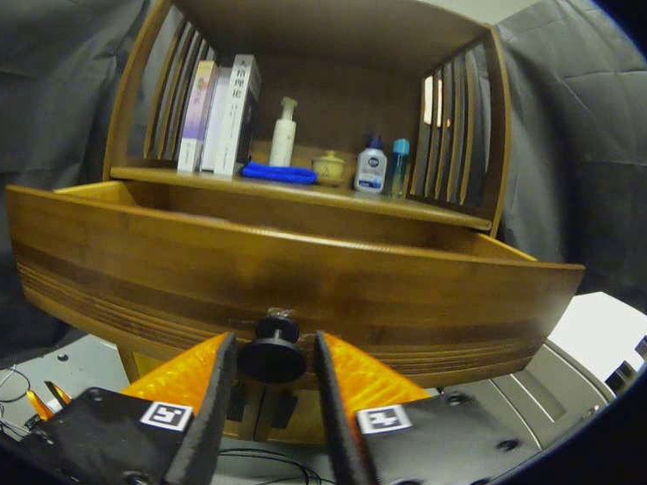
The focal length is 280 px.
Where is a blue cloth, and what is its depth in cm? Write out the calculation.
Position in the image: (279, 173)
Edges: (241, 169), (316, 178)
Size in the image = √((316 − 241)² + (178 − 169)²) = 76 px
Physical size ≈ 13.6 cm
Distance from the camera = focal length × physical size ÷ size in the image = 280 × 13.6 ÷ 76 = 50.1 cm
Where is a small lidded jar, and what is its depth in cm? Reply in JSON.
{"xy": [329, 168], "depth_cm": 55.7}
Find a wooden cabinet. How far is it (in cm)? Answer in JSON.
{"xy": [322, 15], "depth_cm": 36.8}
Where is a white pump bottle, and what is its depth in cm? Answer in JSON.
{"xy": [283, 133], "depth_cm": 53.7}
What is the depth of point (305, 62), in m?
0.592
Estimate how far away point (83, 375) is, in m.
0.398
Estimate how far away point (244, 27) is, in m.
0.441
